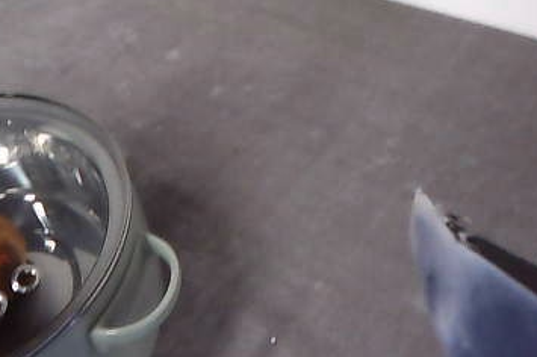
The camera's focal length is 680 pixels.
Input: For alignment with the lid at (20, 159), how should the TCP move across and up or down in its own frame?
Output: left: 120 millimetres, down: 160 millimetres
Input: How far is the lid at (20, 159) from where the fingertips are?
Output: 399 millimetres
